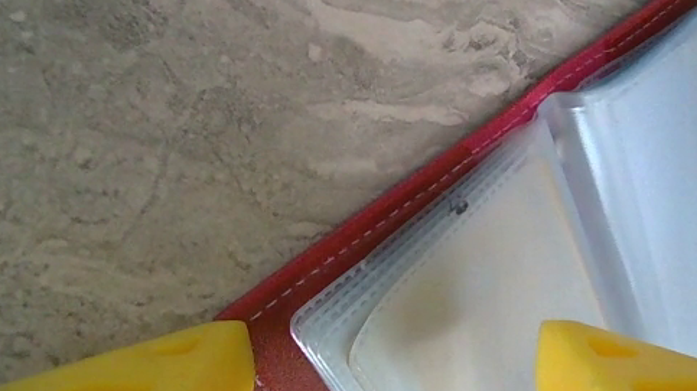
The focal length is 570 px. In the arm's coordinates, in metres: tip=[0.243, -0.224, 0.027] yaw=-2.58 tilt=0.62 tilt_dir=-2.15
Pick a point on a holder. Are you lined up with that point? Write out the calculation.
Holder: at (391, 214)
Going straight down, the gripper lands at: (363, 327)
Gap right in the image ~ 0.009 m
Gap up in the image ~ 0.018 m
Image right, in the arm's axes = (cos(yaw), sin(yaw)) = (cos(-2.58), sin(-2.58)) = (-0.846, -0.533)
Image up, in the arm's axes = (-sin(yaw), cos(yaw)) = (0.533, -0.846)
Move = gap right * image right + gap up * image up = 0.009 * (-0.846, -0.533) + 0.018 * (0.533, -0.846) = (0.002, -0.020) m
Goal = tip + move = (0.243, -0.224) + (0.002, -0.020) = (0.245, -0.244) m
Length of the move = sqrt(0.002**2 + (-0.020)**2) = 0.02010 m
Lined up (within 0.02 m)? 0.02010 >= 0.02, so no
